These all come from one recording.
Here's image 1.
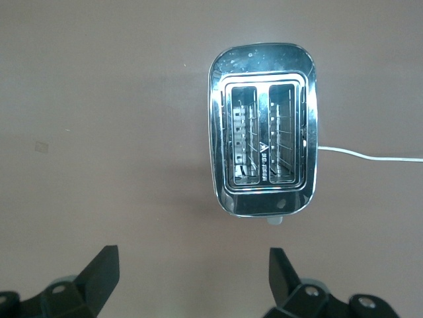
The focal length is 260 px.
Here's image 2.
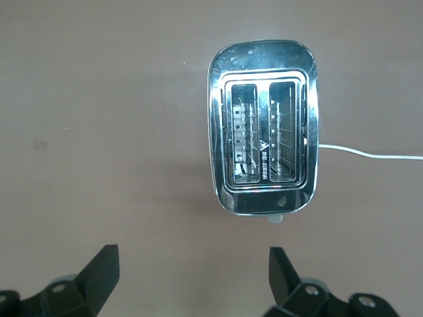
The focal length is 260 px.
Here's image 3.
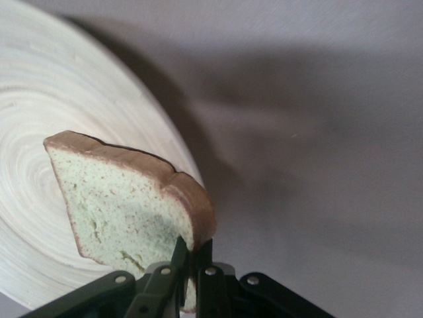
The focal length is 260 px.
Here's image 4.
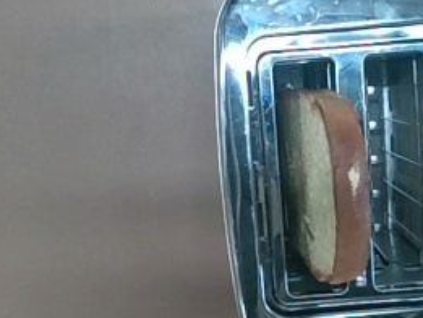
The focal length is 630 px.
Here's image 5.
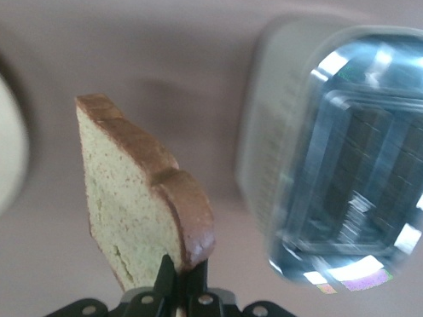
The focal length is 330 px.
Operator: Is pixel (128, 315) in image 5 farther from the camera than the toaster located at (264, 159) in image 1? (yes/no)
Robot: No.
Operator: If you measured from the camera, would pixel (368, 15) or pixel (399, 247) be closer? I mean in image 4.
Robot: Pixel (368, 15).
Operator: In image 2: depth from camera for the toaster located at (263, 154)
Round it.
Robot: 0.36 m.
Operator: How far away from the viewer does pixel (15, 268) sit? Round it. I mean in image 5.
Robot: 0.51 m.
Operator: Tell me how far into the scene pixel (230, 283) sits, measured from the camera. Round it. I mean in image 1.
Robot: 0.60 m.
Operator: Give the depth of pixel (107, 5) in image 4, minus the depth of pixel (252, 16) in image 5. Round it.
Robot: 0.15 m.
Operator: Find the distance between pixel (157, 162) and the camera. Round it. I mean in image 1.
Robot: 0.56 m.
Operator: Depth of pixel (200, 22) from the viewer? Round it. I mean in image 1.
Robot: 0.51 m.
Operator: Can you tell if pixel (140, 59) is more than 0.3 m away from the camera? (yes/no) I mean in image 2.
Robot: Yes.
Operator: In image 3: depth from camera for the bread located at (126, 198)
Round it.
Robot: 0.17 m.
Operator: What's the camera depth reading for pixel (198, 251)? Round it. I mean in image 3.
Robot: 0.14 m.
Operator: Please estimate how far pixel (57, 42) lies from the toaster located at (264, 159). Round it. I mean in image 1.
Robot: 0.49 m.
